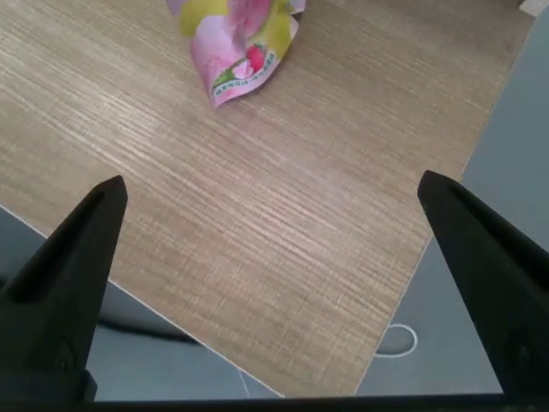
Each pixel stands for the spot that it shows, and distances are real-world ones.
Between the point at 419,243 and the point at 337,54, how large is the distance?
0.488ft

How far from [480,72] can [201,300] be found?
0.264 m

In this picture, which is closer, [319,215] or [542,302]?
[542,302]

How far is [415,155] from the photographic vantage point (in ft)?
0.886

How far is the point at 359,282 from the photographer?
0.243 meters

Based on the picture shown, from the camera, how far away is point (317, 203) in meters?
0.252

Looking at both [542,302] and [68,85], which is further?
[68,85]

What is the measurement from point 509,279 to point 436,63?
0.250 m

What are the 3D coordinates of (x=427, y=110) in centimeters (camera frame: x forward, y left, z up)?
(28.0, -11.0, 6.9)

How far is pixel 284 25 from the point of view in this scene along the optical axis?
254 mm

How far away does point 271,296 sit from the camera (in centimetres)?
23.2

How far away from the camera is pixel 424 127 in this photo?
276mm

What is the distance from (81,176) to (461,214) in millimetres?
223

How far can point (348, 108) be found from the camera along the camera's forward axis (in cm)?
27.3

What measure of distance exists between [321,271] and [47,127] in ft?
0.685

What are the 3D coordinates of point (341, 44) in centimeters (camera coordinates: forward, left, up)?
(28.6, -5.0, 12.2)

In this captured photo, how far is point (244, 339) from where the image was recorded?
8.92 inches

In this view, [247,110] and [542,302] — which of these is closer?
[542,302]

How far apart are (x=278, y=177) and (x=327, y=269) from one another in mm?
68

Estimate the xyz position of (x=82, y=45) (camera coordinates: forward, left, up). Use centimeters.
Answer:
(26.1, 14.0, 11.8)

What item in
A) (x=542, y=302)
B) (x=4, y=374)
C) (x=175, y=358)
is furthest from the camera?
(x=175, y=358)

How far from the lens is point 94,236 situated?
9.3 centimetres

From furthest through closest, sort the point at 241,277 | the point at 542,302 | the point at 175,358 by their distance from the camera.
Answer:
the point at 175,358
the point at 241,277
the point at 542,302
